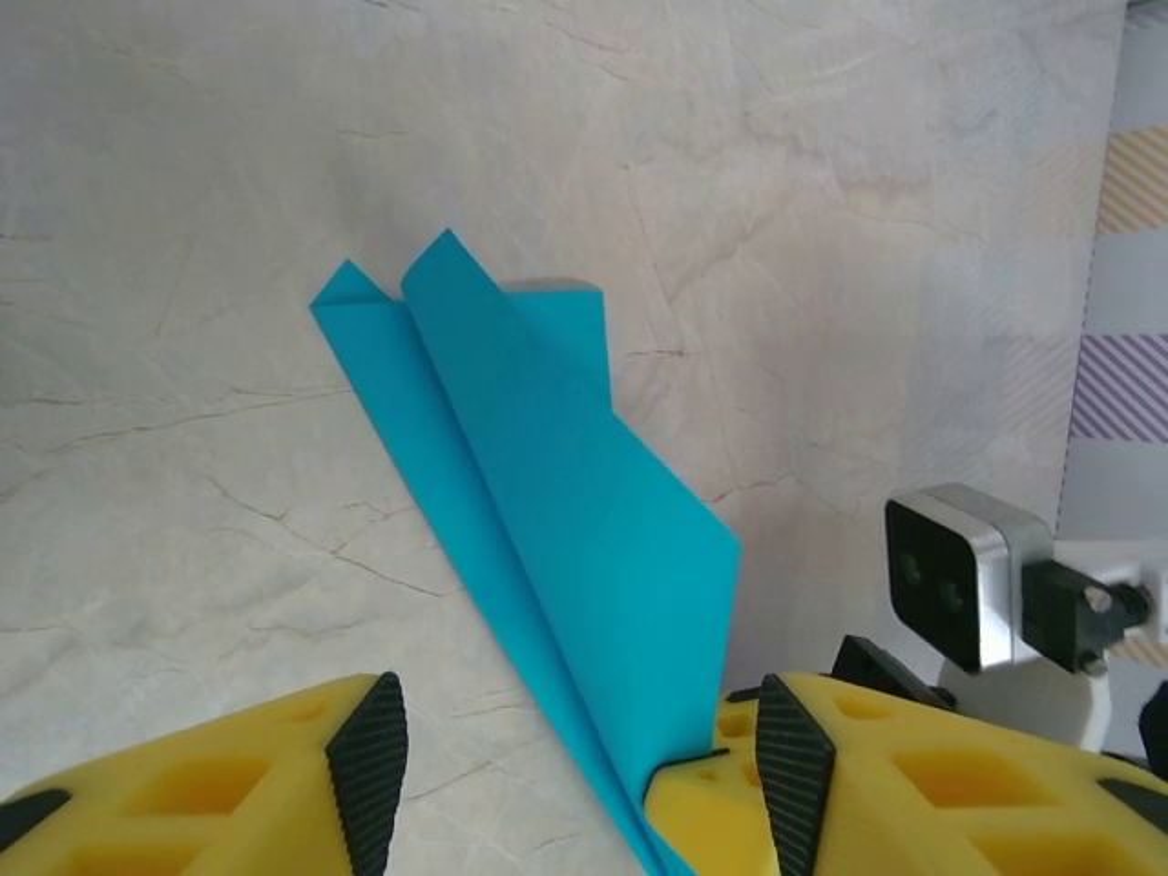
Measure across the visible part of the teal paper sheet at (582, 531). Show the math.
Real size ≈ 14.8 cm
Opposite edges: (426, 252), (706, 753)
Apparent size = √((706 - 426)² + (753 - 252)²) = 574 px
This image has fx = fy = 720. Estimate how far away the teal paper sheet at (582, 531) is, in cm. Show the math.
Depth = focal length × real size / apparent size = 720 × 14.8 / 574 = 18.6 cm
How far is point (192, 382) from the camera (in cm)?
13.1
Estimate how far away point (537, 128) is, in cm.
18.0
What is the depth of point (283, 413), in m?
0.143
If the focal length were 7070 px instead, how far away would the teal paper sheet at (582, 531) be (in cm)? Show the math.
Depth = focal length × real size / apparent size = 7070 × 14.8 / 574 = 182.3 cm
